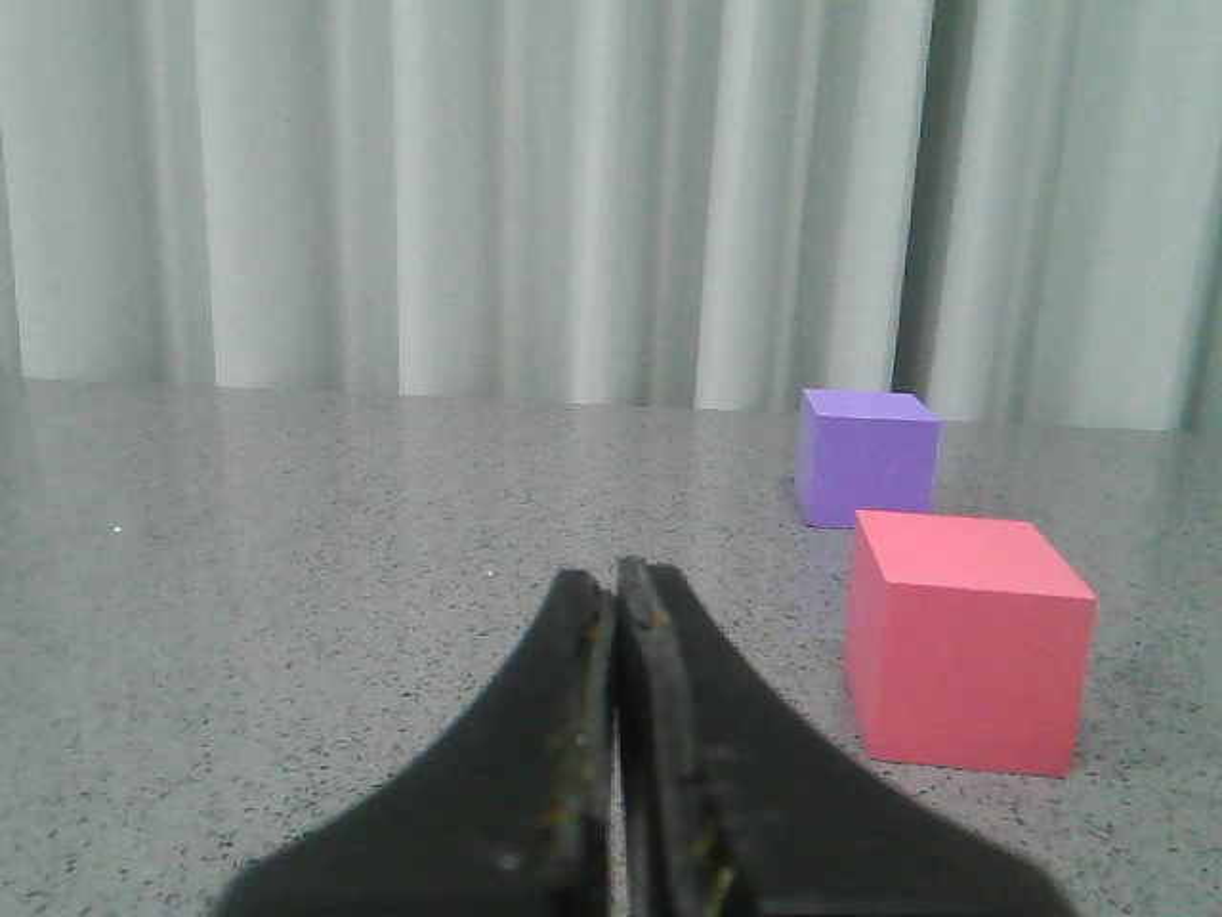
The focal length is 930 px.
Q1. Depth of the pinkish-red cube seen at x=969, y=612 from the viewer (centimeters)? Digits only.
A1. 27.8

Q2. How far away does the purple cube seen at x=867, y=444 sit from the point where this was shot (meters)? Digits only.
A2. 0.471

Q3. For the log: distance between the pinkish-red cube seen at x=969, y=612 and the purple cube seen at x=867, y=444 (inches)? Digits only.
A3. 7.9

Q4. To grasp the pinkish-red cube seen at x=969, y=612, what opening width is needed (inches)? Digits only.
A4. 3.0

